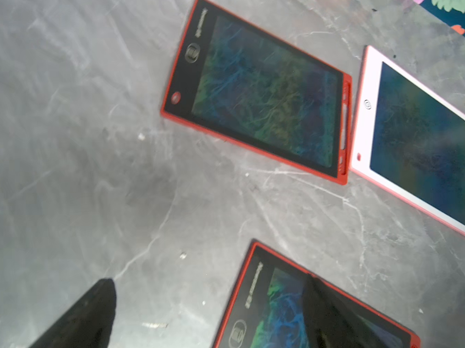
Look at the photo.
tool tip to the red-framed tablet @ (251, 91) along axis: 20 cm.
left/right shift for the red-framed tablet @ (251, 91): Right 4 cm.
wrist image vertical delta from the gripper axis to the red-framed tablet @ (251, 91): Up 3 cm.
